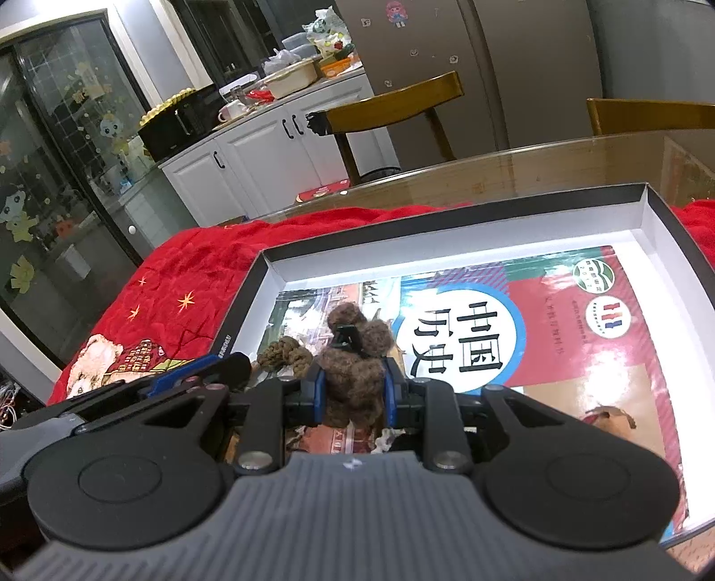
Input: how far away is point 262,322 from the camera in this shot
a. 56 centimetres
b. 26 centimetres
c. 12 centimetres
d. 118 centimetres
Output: b
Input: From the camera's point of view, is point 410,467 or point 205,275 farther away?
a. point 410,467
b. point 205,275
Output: b
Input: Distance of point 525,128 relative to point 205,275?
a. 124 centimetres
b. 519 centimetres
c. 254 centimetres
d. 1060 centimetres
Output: a
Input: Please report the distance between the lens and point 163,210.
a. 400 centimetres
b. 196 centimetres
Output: b
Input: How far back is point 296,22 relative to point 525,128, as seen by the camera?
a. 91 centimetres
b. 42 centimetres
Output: b
